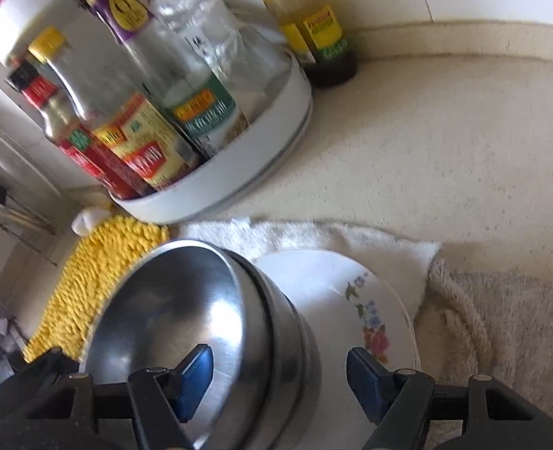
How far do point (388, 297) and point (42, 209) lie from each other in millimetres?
585

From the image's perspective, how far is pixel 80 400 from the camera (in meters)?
0.066

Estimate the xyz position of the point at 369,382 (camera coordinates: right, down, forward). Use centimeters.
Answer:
(2.9, 4.8, 9.8)

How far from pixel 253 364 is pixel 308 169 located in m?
0.268

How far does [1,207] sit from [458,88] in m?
0.642

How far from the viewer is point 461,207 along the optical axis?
24.6cm

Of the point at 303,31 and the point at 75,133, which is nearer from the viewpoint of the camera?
the point at 75,133

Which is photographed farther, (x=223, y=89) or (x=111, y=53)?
(x=223, y=89)

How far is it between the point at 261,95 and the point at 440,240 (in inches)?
10.34

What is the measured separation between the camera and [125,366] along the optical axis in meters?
0.156

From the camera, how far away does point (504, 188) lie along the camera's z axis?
0.774ft

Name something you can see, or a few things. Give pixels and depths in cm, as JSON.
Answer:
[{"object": "plate", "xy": [351, 303], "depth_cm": 21.1}, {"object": "beige towel", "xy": [534, 345], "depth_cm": 15.6}, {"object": "dark bottle", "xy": [323, 39], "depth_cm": 38.0}, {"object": "top bowl", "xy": [181, 312], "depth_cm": 16.9}]

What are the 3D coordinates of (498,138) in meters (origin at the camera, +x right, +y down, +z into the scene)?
(0.198, -0.085, 0.267)

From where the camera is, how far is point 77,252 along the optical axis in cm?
47.9

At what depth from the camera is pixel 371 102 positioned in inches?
14.95

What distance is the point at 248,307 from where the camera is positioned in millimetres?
117

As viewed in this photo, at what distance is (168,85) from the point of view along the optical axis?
0.309 metres
